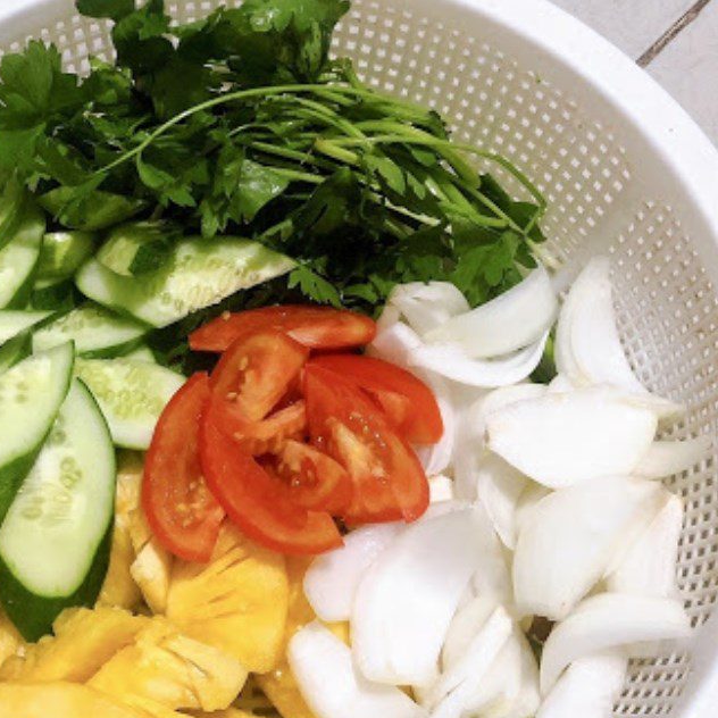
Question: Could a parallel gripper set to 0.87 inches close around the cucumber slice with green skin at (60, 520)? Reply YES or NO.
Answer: NO

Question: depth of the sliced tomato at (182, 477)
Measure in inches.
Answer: 21.5 inches, roughly.

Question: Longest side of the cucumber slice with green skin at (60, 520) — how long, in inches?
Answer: About 3.2 inches, I think.

